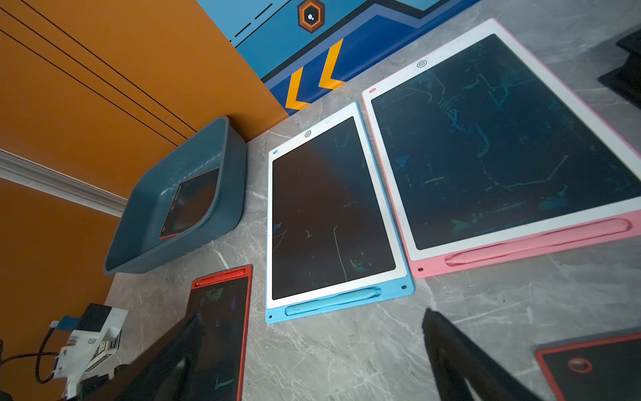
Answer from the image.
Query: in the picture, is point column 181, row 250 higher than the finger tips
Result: Yes.
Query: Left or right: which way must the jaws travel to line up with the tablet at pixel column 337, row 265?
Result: Right for the tablet at pixel column 337, row 265.
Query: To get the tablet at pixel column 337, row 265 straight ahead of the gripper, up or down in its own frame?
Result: Shift down.
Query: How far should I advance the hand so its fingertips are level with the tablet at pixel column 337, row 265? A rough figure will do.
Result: Estimated 6 inches.
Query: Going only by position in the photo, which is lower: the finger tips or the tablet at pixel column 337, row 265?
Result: In the photo, the finger tips appear lower than the tablet at pixel column 337, row 265.
